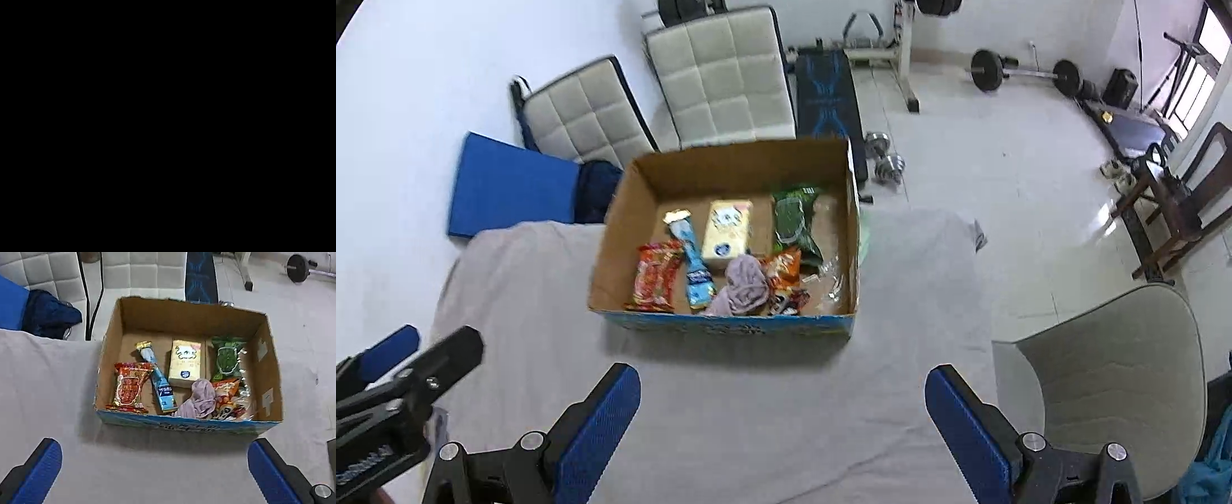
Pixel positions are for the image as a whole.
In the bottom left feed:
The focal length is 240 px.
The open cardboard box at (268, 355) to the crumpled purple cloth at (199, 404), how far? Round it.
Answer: About 0.18 meters
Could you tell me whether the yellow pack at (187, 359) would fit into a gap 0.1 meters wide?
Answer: Yes
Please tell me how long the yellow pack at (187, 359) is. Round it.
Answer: About 0.10 meters
